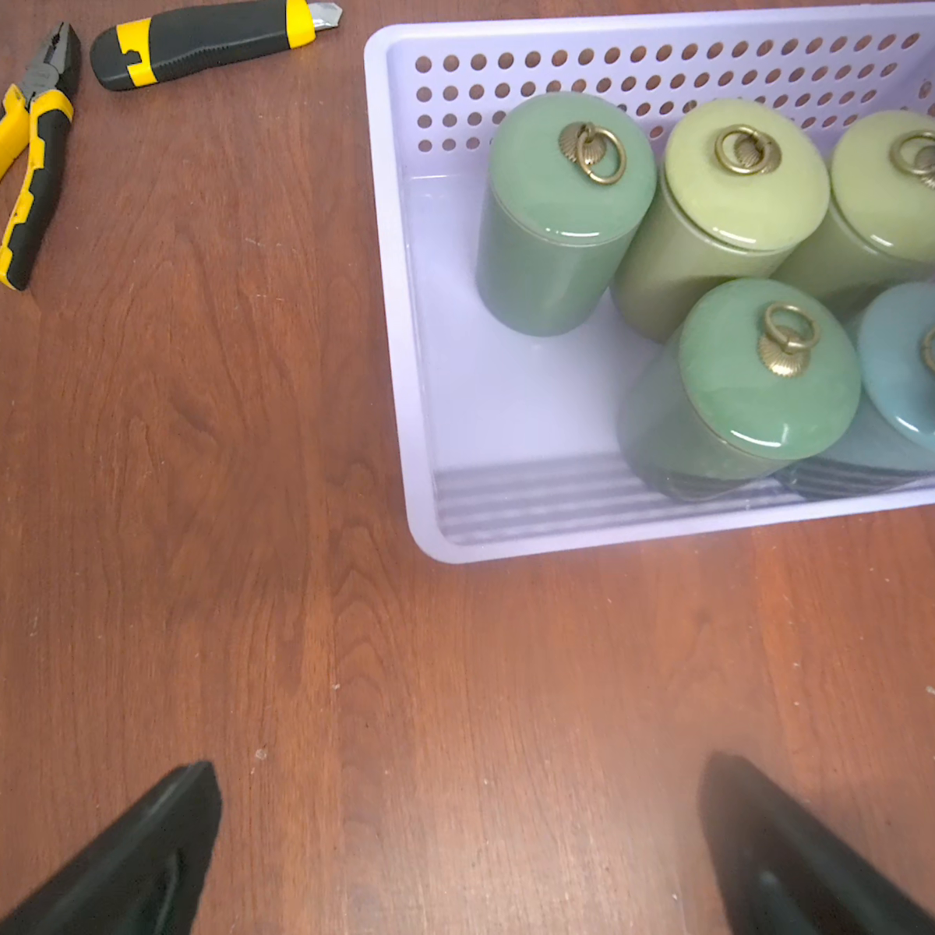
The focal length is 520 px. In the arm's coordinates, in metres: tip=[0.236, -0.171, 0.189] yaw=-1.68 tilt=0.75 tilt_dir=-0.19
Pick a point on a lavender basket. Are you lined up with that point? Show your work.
Lavender basket: pixel (535, 541)
Where the gripper would land if lowered straight down: (439, 688)
Gap right in the picture ≈ 0.035 m
Gap up in the picture ≈ 0.057 m
Picture right, in the arm's axes = (cos(yaw), sin(yaw)) = (cos(-1.68), sin(-1.68)) = (-0.109, -0.994)
Picture up, in the arm's axes = (-sin(yaw), cos(yaw)) = (0.994, -0.109)
Move = gap right × picture right + gap up × picture up = 0.035 × (-0.109, -0.994) + 0.057 × (0.994, -0.109) = (0.053, -0.041) m
Target = tip + move = (0.236, -0.171) + (0.053, -0.041) = (0.289, -0.212) m
Length of the move = √(0.053² + (-0.041)²) = 0.067 m
Lined up (within 0.02 m)? 0.067 ≥ 0.02, so no
